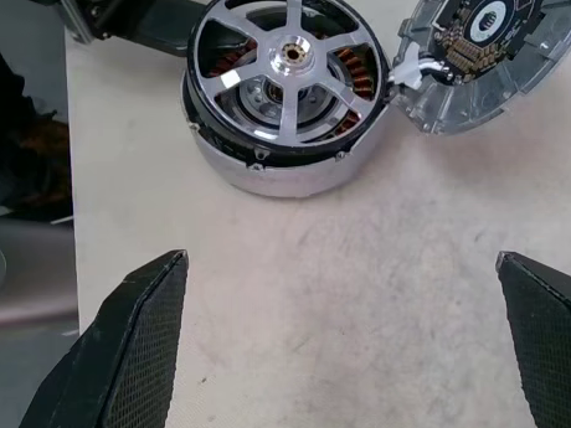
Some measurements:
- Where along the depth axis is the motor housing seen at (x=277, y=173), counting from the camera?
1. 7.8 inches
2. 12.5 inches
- 1.
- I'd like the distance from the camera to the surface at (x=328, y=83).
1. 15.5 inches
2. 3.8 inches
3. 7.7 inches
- 3.
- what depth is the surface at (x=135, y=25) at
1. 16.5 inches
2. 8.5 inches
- 2.
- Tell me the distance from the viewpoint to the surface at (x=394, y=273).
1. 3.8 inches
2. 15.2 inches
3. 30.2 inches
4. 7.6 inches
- 4.
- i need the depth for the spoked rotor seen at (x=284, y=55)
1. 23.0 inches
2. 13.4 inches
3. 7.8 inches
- 3.
